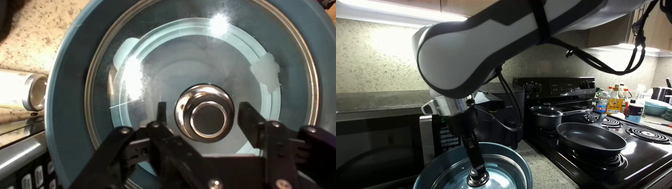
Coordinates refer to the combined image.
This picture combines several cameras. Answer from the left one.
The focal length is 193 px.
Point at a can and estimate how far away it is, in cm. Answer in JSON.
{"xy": [16, 90], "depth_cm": 25.5}
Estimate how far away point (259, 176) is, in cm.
8.3
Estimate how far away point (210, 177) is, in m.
0.072
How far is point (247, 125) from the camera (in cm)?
15.1
